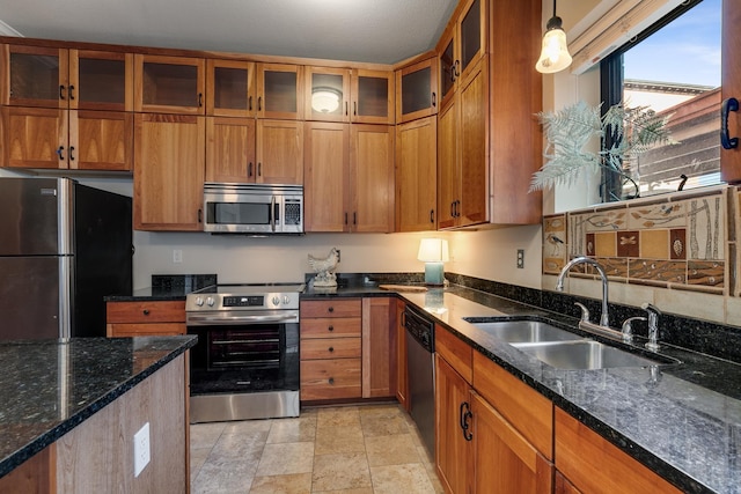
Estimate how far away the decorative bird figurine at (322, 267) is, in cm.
280.9
